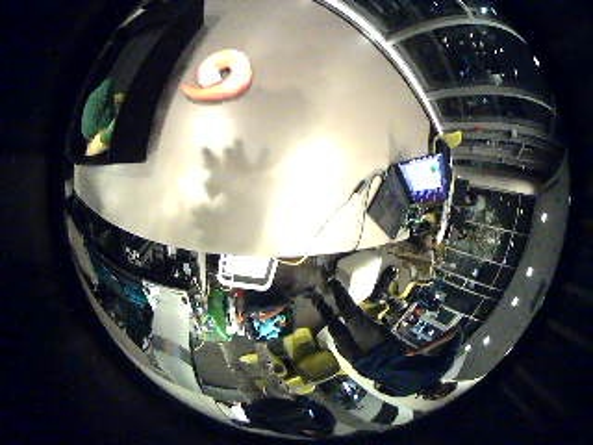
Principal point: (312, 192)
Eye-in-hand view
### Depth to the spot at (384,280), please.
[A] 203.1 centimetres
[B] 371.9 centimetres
[A] 203.1 centimetres

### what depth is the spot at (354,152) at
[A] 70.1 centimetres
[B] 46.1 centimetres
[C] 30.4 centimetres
[B] 46.1 centimetres

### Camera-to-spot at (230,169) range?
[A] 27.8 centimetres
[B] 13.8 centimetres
[A] 27.8 centimetres

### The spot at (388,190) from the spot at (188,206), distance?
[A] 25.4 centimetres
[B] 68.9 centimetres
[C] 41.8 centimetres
[B] 68.9 centimetres

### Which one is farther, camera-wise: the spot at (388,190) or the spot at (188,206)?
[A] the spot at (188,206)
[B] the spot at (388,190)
[B] the spot at (388,190)

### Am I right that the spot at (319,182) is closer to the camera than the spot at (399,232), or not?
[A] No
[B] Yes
[B] Yes

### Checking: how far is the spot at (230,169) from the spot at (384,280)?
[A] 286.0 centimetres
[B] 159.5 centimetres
[A] 286.0 centimetres

